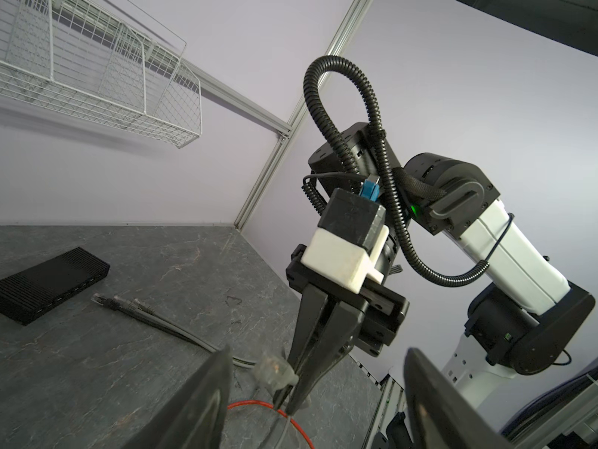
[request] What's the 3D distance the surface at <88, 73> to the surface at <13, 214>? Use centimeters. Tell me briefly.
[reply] About 28.6 cm, straight-line.
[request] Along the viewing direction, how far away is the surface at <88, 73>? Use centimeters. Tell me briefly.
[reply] About 46.3 cm.
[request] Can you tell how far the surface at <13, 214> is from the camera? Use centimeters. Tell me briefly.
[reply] Close to 50.4 cm.
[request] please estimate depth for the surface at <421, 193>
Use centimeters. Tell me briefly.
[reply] Around 23.4 cm.
